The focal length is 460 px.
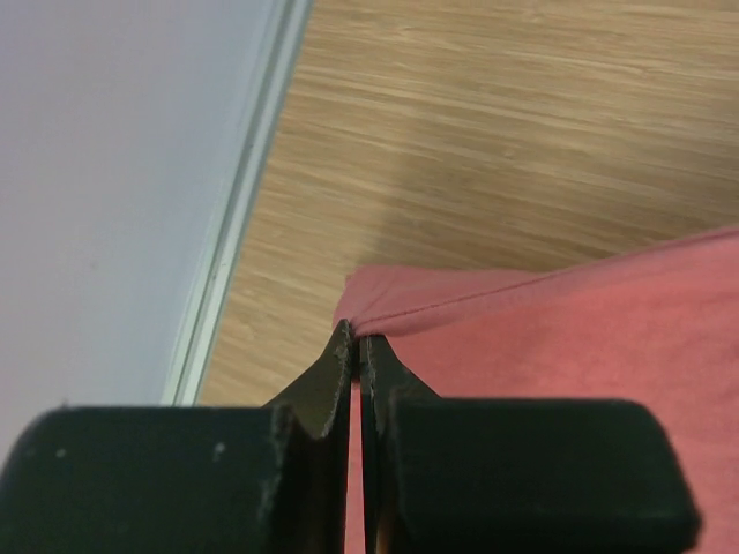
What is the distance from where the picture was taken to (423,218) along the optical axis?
27.7cm

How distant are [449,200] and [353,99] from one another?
94 mm

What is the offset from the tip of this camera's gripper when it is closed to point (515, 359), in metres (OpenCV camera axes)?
(0.085, 0.027, 0.106)

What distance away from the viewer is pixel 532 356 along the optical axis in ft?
0.83

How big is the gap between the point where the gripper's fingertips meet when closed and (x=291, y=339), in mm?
161

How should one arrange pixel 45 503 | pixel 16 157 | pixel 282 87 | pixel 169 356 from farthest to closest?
pixel 169 356 > pixel 282 87 > pixel 16 157 > pixel 45 503

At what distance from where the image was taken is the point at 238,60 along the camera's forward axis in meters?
0.35

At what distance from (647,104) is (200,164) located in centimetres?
29.9

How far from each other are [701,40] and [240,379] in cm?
33.5

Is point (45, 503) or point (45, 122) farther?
point (45, 122)

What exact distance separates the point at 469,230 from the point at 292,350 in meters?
0.14

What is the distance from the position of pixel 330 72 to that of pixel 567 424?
0.31 metres

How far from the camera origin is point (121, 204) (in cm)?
29.6

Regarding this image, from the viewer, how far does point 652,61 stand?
0.794 feet

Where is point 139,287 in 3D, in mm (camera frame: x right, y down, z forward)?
(-169, 6, 329)

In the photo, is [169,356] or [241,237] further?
[169,356]

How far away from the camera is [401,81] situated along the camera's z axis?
0.940ft

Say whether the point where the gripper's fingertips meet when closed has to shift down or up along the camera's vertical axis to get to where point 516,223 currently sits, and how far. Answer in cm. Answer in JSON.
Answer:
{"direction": "up", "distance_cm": 5.1}

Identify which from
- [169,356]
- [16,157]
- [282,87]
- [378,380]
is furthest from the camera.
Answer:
[169,356]

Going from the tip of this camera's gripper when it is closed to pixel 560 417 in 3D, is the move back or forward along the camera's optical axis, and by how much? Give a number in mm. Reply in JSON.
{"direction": "back", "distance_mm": 115}

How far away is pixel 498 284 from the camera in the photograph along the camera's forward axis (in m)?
0.26

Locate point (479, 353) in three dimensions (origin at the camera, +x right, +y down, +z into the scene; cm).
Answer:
(6.3, 4.3, 26.1)

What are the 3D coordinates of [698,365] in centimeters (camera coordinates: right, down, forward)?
(16.6, 4.3, 22.7)

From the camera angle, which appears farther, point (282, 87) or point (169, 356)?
point (169, 356)

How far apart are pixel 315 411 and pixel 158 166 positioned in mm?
289

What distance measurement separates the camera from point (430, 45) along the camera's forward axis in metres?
0.28

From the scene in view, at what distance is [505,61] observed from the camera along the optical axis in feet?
0.88
